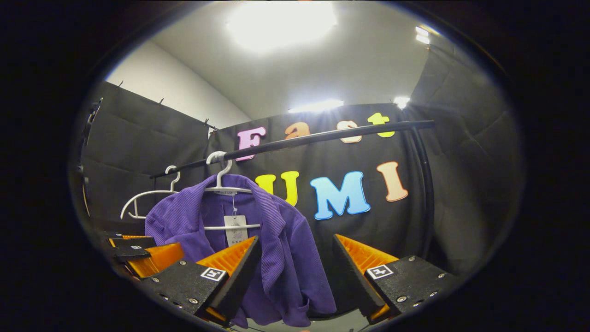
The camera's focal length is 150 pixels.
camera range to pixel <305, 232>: 33.3cm.
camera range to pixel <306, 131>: 110.1cm.
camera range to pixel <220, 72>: 160.4cm.
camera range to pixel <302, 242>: 32.3cm.
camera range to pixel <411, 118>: 80.8cm.
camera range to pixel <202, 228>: 23.4cm.
